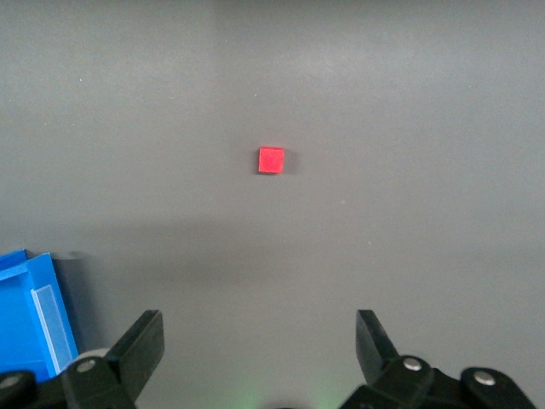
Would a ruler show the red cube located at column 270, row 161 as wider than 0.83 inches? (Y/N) Y
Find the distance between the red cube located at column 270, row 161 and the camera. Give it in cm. 51.8 centimeters.
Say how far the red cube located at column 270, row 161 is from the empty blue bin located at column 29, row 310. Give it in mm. I get 493 millimeters.
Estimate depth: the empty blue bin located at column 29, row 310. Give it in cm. About 56.9 centimeters.
